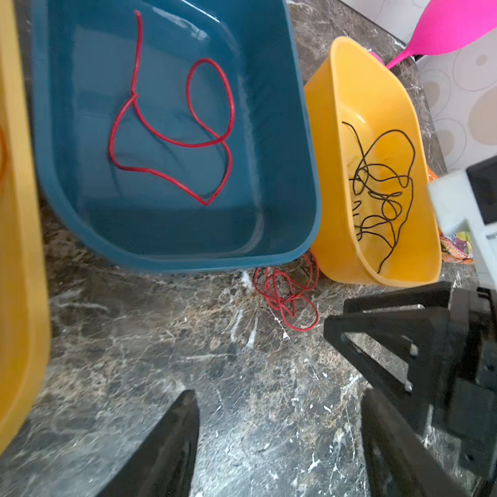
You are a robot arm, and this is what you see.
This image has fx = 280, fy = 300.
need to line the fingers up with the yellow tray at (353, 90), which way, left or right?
right
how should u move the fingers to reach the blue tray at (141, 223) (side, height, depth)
0.092 metres left, 0.017 metres up, 0.115 metres forward
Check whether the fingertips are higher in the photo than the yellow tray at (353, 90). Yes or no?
no
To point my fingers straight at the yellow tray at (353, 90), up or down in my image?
up
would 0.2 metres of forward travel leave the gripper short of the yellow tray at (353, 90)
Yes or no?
yes
